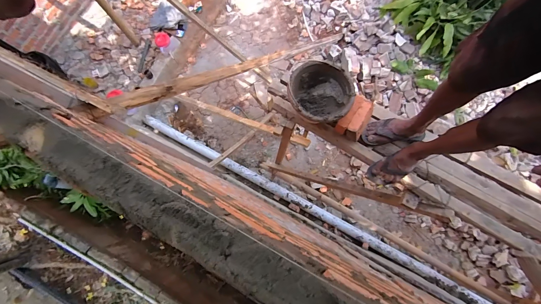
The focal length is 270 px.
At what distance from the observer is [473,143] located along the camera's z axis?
0.742m

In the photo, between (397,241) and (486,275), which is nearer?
(397,241)

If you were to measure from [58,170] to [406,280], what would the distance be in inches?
88.77

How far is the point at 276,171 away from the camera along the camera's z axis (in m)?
1.854

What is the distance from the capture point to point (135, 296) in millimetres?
2298

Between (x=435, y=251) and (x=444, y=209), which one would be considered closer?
(x=444, y=209)

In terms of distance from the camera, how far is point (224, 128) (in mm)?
2584

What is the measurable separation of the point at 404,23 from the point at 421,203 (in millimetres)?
1918

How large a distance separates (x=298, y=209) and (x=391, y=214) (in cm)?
84.3

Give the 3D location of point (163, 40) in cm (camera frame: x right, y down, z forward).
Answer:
(-93.6, -97.5, 232.6)

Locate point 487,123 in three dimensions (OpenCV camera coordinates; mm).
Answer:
(533, -69, 651)

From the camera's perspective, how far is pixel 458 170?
1.059 metres

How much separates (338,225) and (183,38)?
86.22 inches

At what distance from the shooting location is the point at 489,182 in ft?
3.413

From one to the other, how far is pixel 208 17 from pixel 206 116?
38.37 inches

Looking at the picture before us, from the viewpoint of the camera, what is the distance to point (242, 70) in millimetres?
1402

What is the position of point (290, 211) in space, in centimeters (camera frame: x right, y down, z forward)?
(16.7, 50.4, 226.0)

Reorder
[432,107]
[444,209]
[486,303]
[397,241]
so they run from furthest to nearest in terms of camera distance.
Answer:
[486,303]
[397,241]
[444,209]
[432,107]

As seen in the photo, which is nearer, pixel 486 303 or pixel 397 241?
pixel 397 241

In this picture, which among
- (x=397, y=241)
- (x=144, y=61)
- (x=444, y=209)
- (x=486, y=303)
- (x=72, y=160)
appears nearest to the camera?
(x=72, y=160)

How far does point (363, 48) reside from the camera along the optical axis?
8.288 feet

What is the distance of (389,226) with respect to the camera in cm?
234.7

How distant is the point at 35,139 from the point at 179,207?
26.3 centimetres
